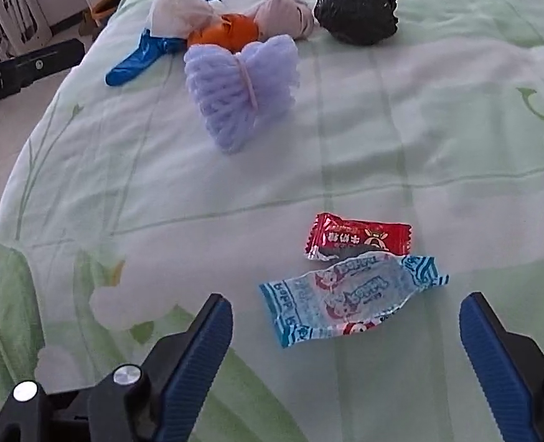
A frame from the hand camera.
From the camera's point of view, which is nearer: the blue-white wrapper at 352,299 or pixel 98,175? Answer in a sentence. Between the blue-white wrapper at 352,299 and pixel 98,175, the one more in the foreground is the blue-white wrapper at 352,299.
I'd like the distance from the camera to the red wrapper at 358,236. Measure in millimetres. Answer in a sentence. The camera sees the red wrapper at 358,236 at a depth of 173mm.
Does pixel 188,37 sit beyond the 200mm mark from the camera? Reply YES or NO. YES
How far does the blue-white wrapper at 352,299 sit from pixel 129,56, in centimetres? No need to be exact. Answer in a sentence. The segment joining pixel 129,56 and the blue-white wrapper at 352,299 has a length of 31cm.
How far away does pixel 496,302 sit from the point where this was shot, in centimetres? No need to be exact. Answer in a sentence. The distance between the lens and pixel 496,302 is 16cm.
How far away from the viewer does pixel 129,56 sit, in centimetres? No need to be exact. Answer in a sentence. Along the camera's viewing axis, pixel 129,56 is 33cm out.
